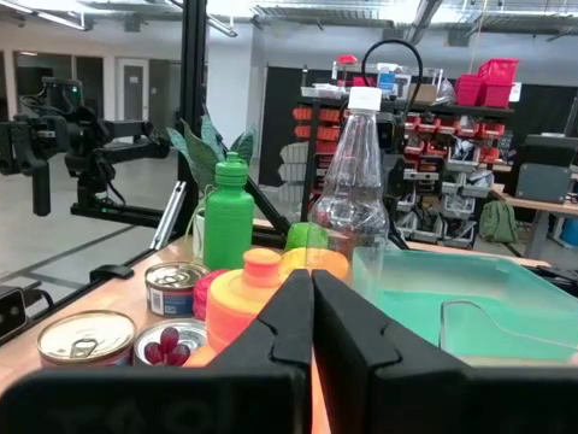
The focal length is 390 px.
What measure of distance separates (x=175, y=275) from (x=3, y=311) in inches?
7.38

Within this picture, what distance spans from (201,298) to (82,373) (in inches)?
16.41

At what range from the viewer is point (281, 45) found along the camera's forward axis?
16.834ft

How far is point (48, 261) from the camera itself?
262.4cm

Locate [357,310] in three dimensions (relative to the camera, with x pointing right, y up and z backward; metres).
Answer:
(0.013, -0.019, -0.079)

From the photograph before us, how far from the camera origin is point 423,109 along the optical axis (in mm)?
2237

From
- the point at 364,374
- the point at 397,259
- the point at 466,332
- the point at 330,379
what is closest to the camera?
the point at 364,374

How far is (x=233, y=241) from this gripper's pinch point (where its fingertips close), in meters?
0.461

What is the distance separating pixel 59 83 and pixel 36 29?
536.5 cm

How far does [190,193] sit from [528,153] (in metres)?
2.065

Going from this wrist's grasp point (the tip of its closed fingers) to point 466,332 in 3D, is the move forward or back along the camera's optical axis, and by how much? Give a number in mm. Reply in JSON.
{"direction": "forward", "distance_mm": 349}

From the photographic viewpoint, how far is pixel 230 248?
0.564m

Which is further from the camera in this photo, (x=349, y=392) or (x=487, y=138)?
(x=487, y=138)

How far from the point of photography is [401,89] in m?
2.518

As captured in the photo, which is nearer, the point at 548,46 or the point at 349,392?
the point at 349,392

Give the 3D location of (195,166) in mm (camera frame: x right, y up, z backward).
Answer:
(-155, 83, -639)

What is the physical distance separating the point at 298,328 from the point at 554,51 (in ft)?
19.467

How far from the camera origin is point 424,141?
2.270 meters

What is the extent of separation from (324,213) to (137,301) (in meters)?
0.287

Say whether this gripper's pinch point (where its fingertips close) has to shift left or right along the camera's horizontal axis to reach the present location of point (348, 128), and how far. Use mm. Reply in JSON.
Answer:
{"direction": "right", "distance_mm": 53}

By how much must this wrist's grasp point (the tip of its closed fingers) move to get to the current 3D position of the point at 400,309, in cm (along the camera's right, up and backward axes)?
(12.2, -8.6, -34.3)

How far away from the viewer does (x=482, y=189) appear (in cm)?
220.0

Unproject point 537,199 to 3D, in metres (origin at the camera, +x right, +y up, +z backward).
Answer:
(1.347, 0.095, -2.167)

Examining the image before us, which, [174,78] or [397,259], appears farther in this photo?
[174,78]

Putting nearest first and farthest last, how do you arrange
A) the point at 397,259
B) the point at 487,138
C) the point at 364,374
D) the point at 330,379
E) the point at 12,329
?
1. the point at 364,374
2. the point at 330,379
3. the point at 12,329
4. the point at 397,259
5. the point at 487,138

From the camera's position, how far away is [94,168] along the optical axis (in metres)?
0.811

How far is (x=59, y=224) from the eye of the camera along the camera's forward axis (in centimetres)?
332.2
